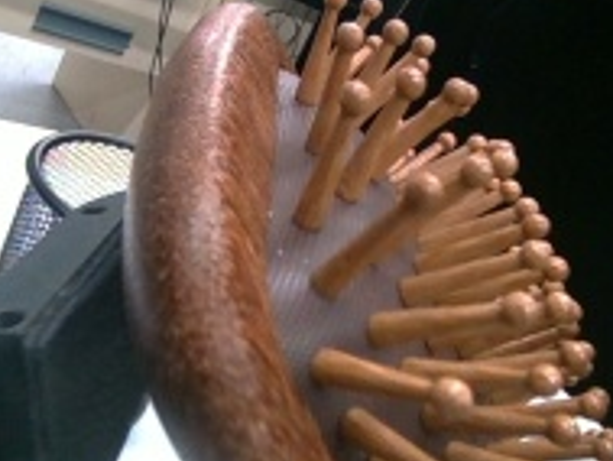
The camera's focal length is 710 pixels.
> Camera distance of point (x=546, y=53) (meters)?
Approximately 1.439 meters.
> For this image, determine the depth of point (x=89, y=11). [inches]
Close to 60.1 inches.
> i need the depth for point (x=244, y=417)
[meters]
Roughly 0.065 meters from the viewpoint.
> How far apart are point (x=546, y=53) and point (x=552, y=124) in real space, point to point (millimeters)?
Roughly 157 millimeters.
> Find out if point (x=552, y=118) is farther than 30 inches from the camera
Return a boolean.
true
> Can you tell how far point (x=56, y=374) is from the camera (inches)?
2.7 inches, roughly.
